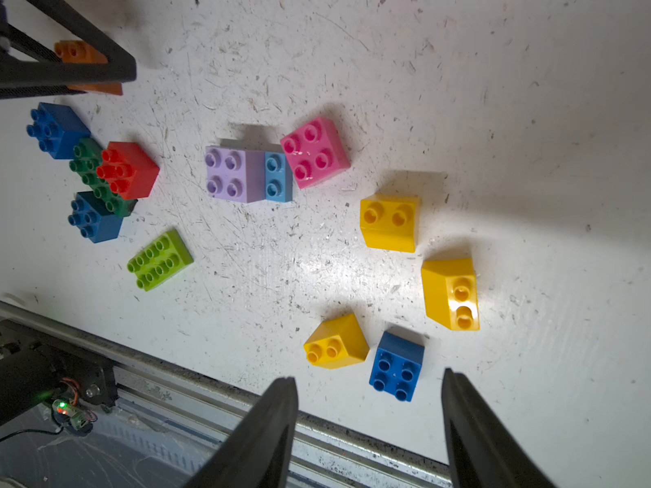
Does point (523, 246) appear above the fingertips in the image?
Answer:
yes
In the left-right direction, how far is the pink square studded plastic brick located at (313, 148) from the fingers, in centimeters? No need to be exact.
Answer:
left by 3cm
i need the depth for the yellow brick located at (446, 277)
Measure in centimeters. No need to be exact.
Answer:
15cm
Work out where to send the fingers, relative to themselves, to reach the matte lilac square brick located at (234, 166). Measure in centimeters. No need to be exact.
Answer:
left by 8cm, up by 5cm and forward by 11cm
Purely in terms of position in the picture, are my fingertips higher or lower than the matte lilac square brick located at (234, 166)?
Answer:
lower
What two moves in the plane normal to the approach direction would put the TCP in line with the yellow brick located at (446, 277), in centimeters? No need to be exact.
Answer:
right by 4cm and up by 0cm
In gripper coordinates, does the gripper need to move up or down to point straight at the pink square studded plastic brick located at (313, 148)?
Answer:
up
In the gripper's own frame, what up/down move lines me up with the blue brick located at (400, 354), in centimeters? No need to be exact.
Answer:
down by 6cm
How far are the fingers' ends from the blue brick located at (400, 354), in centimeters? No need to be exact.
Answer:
10cm
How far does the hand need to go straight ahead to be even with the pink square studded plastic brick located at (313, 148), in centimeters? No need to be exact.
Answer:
11cm
